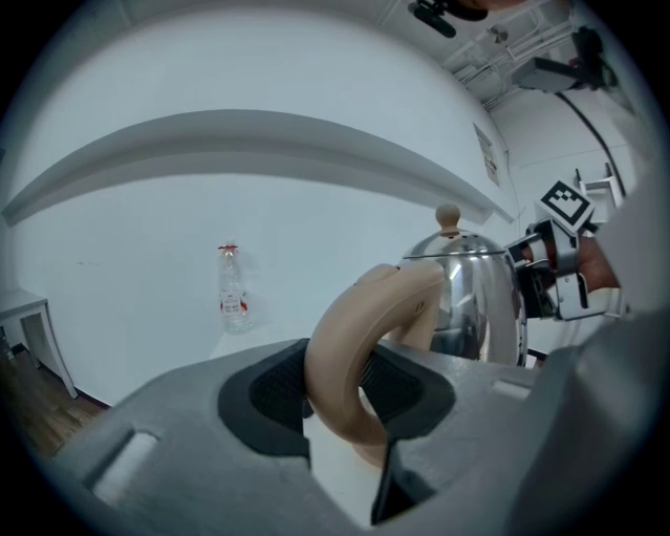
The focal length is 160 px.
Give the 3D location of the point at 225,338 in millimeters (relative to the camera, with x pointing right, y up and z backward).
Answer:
(-345, -223, -420)

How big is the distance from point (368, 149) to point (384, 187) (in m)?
0.194

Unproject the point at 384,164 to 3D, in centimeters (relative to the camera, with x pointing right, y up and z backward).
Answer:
(24.1, 51.0, -67.5)

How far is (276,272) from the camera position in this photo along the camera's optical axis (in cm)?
56.1

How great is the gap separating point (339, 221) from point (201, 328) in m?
0.683

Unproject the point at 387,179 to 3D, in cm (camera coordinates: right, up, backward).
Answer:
(25.7, 43.4, -69.7)

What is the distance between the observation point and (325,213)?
23.95 inches

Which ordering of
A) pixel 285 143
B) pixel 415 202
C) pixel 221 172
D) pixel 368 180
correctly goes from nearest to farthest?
pixel 221 172, pixel 285 143, pixel 368 180, pixel 415 202

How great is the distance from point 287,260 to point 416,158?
0.721 m

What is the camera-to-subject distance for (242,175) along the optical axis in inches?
19.25

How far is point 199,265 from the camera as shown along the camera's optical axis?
462mm

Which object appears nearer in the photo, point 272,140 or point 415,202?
point 272,140

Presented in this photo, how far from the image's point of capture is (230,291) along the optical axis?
0.437 metres

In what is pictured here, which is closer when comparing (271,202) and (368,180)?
(271,202)

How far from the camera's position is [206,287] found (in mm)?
473

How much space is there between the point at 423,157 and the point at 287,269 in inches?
29.87

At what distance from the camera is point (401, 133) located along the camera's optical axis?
0.520 metres

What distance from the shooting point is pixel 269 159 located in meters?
0.516

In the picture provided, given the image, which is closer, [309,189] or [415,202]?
[309,189]

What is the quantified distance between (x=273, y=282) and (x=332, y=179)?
0.477 metres

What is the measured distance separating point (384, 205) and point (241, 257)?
64.8cm

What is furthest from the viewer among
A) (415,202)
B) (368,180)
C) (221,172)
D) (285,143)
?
(415,202)

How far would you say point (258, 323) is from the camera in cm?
54.5
